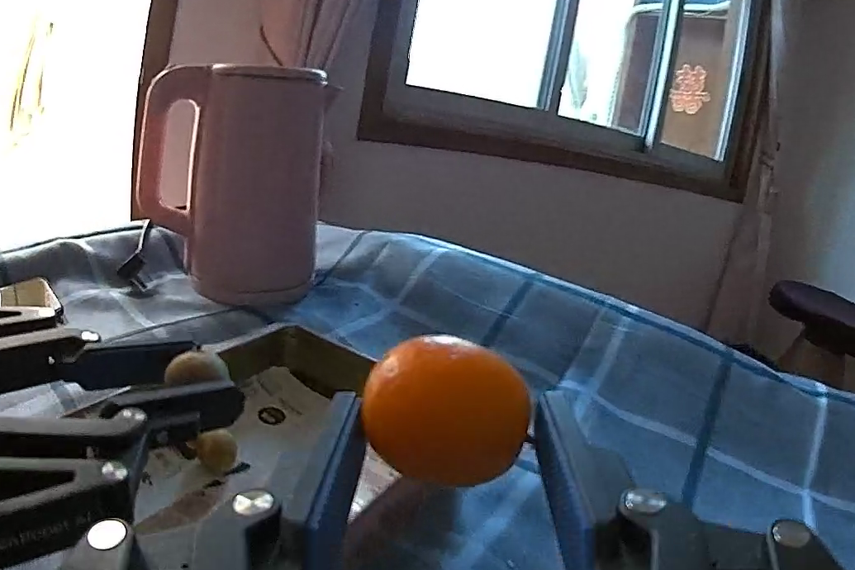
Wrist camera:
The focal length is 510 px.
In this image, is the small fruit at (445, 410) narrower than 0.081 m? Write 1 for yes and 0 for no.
1
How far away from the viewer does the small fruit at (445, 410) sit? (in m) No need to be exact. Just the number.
0.10
